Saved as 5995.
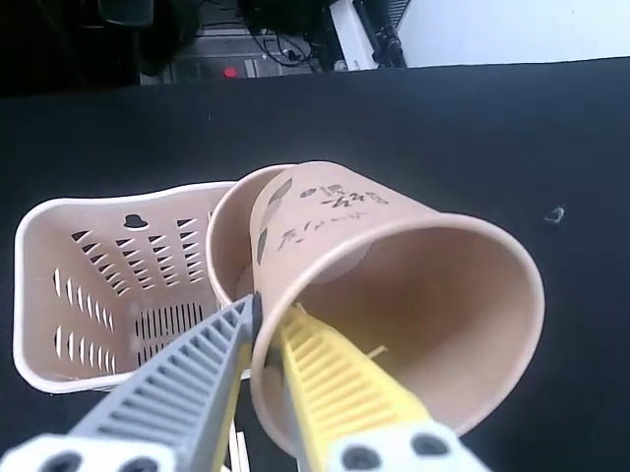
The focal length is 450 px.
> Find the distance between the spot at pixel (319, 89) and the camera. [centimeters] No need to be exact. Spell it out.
forty-nine centimetres
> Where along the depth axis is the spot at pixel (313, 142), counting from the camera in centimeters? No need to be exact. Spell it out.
forty-six centimetres
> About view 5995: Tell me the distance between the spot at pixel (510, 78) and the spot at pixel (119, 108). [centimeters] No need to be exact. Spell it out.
forty-five centimetres
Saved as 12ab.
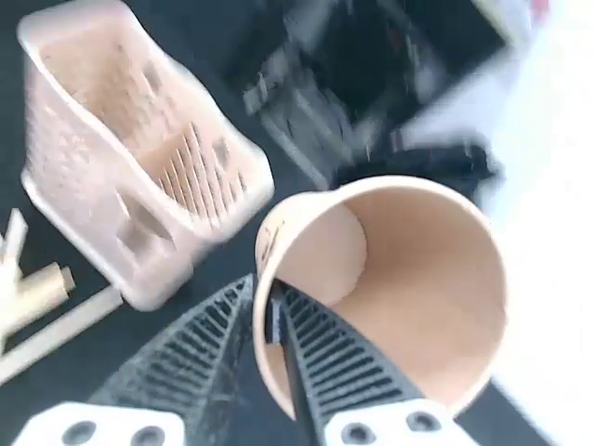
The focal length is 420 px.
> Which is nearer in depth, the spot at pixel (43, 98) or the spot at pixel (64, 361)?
the spot at pixel (43, 98)
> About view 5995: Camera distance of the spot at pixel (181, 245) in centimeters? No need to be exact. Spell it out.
thirty centimetres
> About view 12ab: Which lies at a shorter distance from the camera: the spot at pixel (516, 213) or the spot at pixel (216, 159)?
the spot at pixel (216, 159)
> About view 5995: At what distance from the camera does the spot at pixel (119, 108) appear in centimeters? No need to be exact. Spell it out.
forty-four centimetres
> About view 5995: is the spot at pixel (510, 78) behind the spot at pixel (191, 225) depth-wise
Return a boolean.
true
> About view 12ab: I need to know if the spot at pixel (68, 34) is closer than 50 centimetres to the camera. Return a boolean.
true
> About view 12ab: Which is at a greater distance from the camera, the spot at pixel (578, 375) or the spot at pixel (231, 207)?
the spot at pixel (578, 375)
